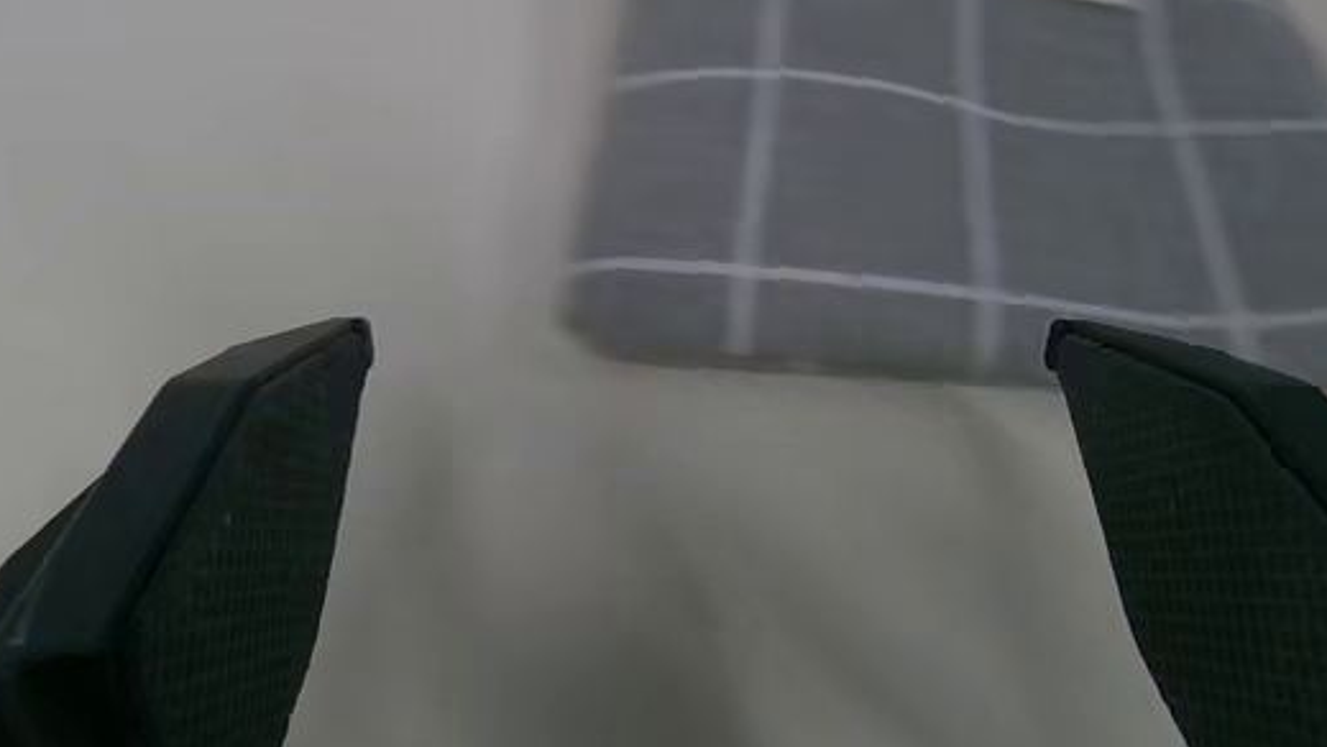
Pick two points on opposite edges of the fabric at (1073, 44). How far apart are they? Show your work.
Physical size ~ 12.7 cm
Edge pixels: (627, 17), (1318, 60)
Size in the image = sqrt((1318 - 627)**2 + (60 - 17)**2) = 692 px
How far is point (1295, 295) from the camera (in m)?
0.146
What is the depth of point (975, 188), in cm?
15.4
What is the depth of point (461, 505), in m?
0.126
